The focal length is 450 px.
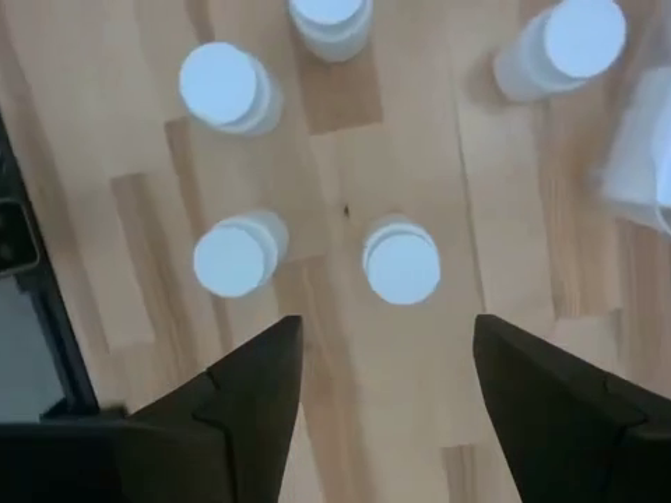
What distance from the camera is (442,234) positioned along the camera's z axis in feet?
0.938

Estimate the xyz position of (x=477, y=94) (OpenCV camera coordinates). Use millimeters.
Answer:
(85, -94, 269)

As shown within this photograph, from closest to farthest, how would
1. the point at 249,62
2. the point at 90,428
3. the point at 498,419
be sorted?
the point at 90,428 < the point at 498,419 < the point at 249,62

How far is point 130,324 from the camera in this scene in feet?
1.008

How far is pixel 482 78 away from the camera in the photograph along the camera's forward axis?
0.267 meters

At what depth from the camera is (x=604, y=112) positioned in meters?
0.267

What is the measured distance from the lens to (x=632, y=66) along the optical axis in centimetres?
26.0

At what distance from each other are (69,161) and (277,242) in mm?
149

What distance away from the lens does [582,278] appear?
0.287 m

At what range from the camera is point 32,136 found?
286 mm

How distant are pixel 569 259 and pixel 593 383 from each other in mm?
243

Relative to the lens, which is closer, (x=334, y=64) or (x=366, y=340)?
(x=334, y=64)

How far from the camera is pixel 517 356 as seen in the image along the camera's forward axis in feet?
0.268

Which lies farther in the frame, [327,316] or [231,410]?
[327,316]

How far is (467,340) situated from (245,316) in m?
0.148

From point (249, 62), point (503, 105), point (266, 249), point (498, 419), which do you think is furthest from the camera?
point (503, 105)

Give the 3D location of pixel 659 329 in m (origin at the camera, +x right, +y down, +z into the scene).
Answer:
(0.213, 0.051, 0.290)

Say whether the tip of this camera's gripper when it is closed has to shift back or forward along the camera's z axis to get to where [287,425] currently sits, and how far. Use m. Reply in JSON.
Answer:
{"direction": "back", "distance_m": 0.020}

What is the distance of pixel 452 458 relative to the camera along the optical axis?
1.038 feet

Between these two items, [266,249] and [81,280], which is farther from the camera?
[81,280]

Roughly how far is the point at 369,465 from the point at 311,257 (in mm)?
157

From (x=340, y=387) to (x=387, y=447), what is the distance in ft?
0.187

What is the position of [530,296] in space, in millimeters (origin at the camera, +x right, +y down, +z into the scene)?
(127, 30, 291)

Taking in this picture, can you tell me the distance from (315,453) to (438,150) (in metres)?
0.224

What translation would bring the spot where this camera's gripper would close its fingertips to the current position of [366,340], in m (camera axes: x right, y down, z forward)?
(0.008, 0.040, 0.193)

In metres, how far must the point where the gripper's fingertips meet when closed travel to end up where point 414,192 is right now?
0.185

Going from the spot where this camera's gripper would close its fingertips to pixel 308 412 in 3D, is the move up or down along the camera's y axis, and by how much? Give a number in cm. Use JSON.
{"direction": "down", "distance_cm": 9.3}
